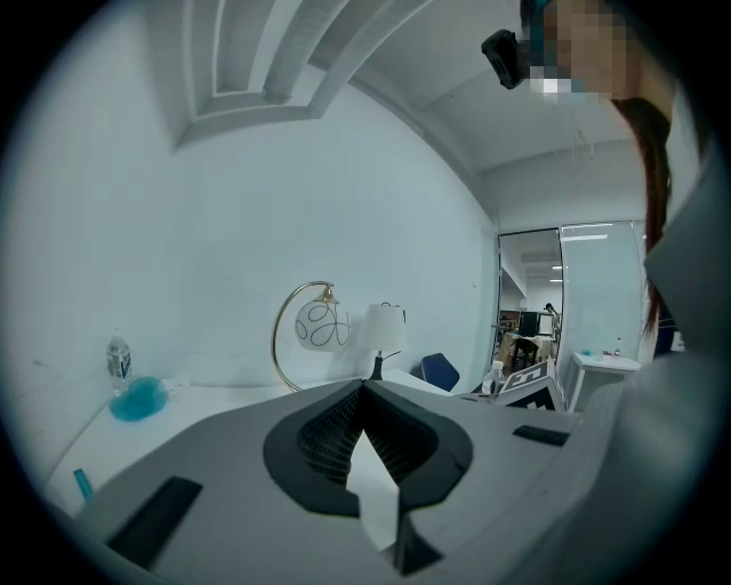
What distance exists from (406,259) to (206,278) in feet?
3.07

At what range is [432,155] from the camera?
1.17 meters

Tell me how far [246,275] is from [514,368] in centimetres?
448.3

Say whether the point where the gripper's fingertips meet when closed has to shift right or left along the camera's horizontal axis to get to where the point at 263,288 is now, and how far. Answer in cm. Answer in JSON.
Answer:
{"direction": "left", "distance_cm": 36.9}

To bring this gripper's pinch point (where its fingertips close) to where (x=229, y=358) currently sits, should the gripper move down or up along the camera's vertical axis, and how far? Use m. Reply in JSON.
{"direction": "down", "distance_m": 0.173}

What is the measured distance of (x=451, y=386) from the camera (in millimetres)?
1073

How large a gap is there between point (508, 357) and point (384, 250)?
3.86 meters

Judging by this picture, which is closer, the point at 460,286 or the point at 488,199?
the point at 460,286

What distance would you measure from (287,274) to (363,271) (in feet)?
1.14

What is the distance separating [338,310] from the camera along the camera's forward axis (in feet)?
1.22

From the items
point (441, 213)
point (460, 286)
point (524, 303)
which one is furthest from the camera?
point (524, 303)

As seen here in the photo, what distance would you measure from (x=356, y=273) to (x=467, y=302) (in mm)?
1296

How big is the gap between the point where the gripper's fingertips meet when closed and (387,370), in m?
0.90

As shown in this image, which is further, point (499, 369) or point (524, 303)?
point (524, 303)

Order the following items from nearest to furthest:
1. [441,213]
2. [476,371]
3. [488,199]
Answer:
[441,213] < [476,371] < [488,199]

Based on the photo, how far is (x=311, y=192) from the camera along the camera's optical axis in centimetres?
63.3

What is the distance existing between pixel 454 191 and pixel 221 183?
173.4cm

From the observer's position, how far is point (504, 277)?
220.6cm

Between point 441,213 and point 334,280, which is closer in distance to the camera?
point 334,280

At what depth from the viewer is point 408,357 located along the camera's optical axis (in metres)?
1.02

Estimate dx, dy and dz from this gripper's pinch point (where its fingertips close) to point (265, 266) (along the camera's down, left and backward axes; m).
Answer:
(-0.147, 0.362, -0.445)

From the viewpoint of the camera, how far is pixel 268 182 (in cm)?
53.4

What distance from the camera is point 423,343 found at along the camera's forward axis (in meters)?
1.11

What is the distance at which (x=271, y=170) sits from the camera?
1.746ft

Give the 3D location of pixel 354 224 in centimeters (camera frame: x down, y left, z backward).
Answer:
(-31.8, 5.1, -76.3)

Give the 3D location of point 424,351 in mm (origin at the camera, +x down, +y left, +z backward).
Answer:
(406, -408, -1126)

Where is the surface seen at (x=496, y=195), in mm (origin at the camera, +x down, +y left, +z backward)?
(-1496, -2008, -2056)
